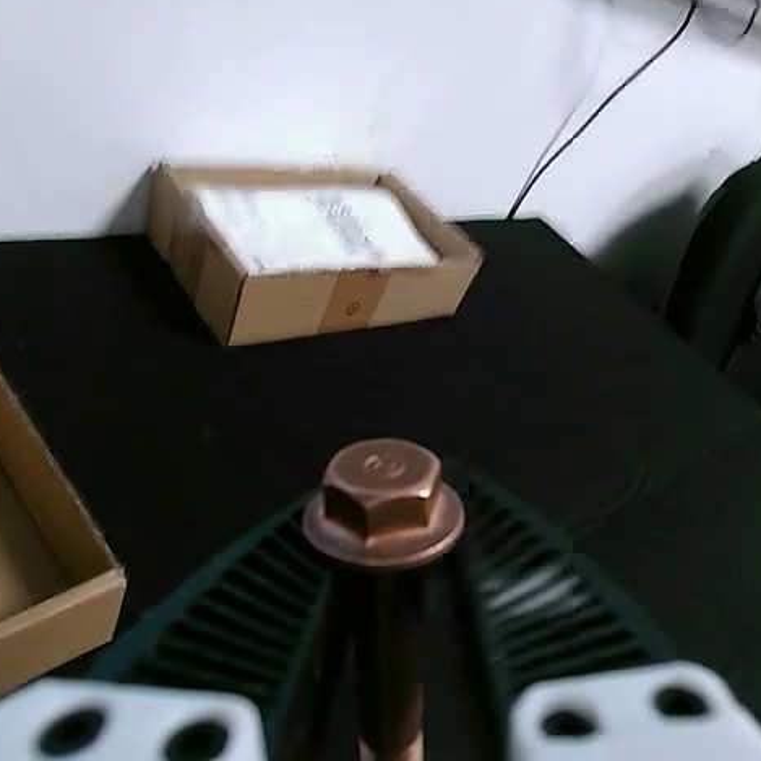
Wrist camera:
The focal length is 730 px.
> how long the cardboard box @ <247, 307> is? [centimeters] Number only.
20.1
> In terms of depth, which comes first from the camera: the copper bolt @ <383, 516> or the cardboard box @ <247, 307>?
copper bolt
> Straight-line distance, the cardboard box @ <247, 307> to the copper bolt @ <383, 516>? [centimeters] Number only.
31.8
